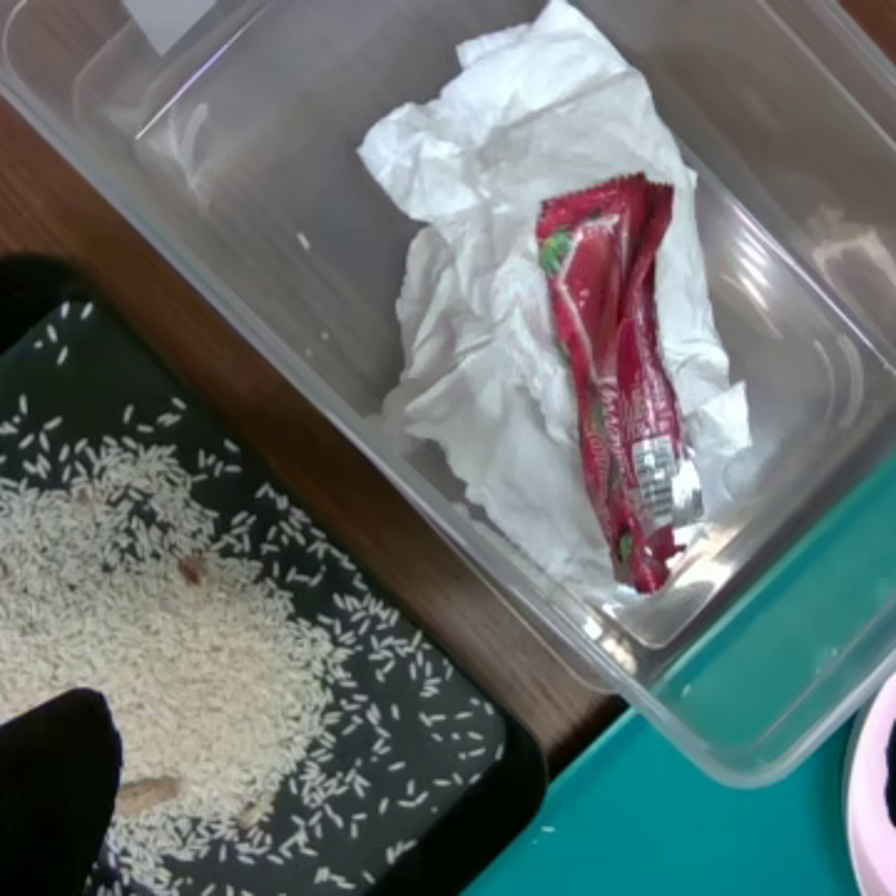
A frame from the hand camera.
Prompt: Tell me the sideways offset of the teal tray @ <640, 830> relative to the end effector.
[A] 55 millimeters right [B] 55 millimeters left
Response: A

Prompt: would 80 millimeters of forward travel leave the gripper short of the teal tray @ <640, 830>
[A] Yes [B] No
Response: A

